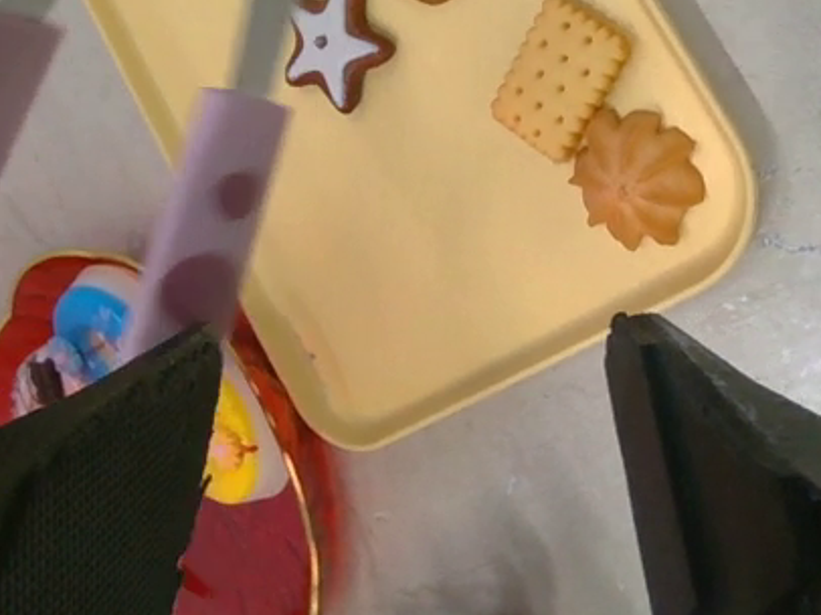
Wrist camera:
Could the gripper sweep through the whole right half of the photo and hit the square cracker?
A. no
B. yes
B
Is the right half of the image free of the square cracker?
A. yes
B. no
B
